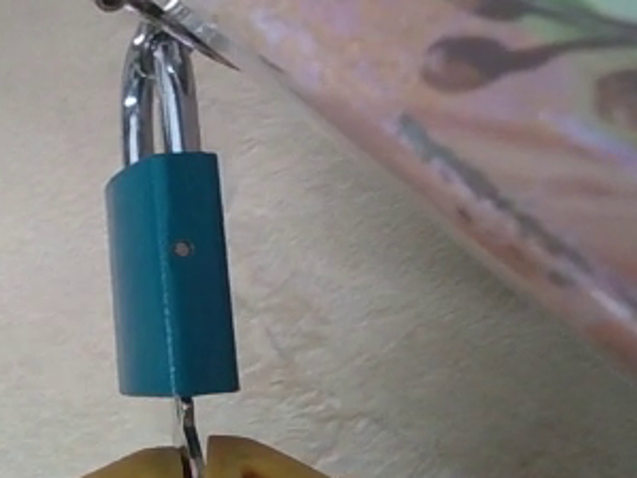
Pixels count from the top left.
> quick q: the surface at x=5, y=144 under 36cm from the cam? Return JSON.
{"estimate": true}
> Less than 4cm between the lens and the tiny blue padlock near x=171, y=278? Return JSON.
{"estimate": false}
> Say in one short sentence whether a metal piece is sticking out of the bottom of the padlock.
Yes, a thin metal piece is sticking out of its bottom.
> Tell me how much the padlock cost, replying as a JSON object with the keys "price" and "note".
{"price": null, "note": "The price can't be determined from the photo."}
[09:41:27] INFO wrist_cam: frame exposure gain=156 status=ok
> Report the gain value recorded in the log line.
The gain is 156.
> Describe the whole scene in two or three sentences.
A teal padlock hangs by its shiny shackle from metal hardware beside a pinkish patterned object with dark, leafy-looking shapes. A thin metal piece, probably a key, extends from the lock down to yellowish gripper fingers at the bottom edge. The background is a pale cream, textured surface.
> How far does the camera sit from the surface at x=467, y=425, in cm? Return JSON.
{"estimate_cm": 11.8}
